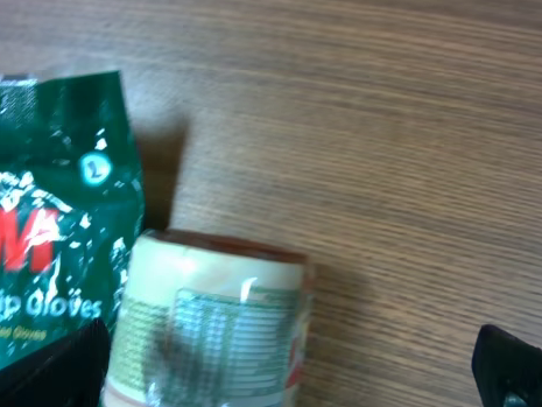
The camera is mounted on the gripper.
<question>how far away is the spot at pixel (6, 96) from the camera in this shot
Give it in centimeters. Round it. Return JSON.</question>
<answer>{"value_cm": 17}</answer>
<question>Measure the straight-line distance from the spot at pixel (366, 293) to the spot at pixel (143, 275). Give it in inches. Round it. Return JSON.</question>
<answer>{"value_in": 4}</answer>
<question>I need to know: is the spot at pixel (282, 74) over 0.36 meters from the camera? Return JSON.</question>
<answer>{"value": false}</answer>
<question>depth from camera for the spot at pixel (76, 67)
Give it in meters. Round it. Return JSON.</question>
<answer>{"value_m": 0.21}</answer>
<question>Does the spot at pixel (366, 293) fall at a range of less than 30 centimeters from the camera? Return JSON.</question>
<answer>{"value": true}</answer>
